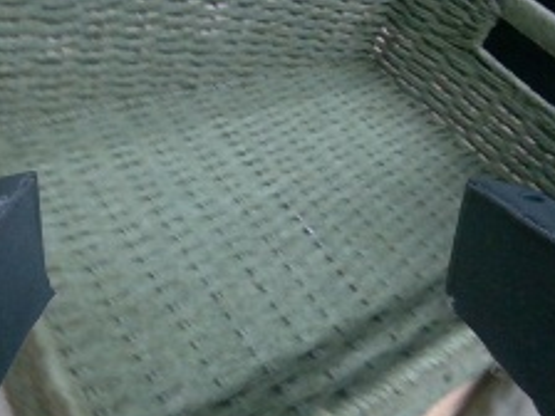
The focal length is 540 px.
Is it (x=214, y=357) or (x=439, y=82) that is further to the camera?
(x=439, y=82)

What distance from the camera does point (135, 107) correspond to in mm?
362

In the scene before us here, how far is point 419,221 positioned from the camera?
0.377 meters

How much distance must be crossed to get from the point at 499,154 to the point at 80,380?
13.48 inches

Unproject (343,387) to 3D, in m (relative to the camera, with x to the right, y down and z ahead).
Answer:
(0.031, 0.089, 0.276)

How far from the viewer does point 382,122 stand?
1.452 ft

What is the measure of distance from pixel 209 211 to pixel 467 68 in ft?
0.790

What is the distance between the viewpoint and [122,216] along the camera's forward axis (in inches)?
11.70

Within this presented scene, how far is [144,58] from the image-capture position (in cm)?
34.1

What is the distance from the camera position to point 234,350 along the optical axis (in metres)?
0.268

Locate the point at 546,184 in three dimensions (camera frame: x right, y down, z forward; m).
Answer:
(0.187, -0.017, 0.411)

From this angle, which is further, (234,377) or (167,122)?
(167,122)

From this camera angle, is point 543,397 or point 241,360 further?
point 241,360

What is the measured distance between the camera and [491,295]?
0.097 m

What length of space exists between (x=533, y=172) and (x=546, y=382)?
36.1 cm

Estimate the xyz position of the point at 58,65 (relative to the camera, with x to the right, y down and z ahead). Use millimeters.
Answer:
(-131, -85, 304)

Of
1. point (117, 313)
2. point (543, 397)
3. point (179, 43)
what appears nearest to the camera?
point (543, 397)

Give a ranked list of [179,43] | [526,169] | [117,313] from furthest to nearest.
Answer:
[526,169]
[179,43]
[117,313]

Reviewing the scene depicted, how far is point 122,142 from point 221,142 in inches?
2.69

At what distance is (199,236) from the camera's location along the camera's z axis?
0.307 m

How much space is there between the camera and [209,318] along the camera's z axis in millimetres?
274

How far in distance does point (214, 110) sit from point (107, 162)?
0.098 meters

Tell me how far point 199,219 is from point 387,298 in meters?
0.118
